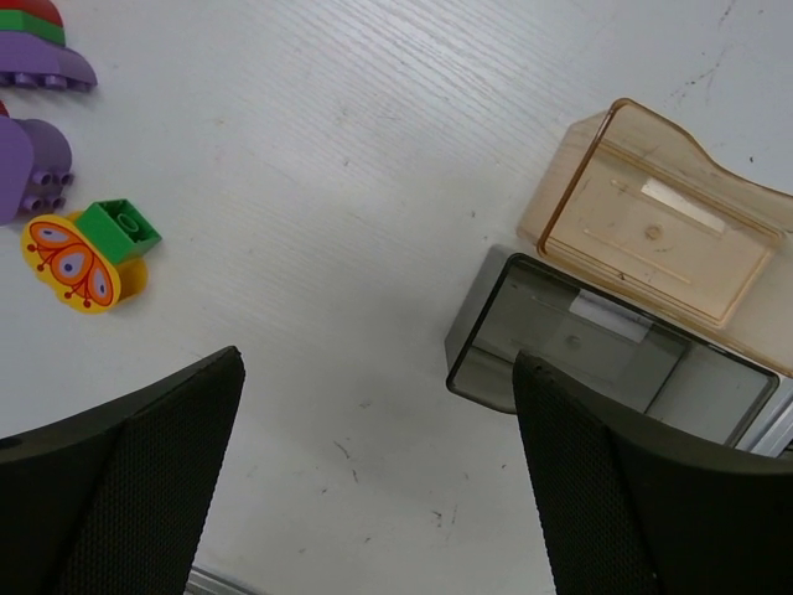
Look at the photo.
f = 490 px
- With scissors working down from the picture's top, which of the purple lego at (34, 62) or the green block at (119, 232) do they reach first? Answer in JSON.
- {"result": "the purple lego"}
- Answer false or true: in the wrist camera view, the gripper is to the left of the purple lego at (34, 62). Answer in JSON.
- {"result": "false"}
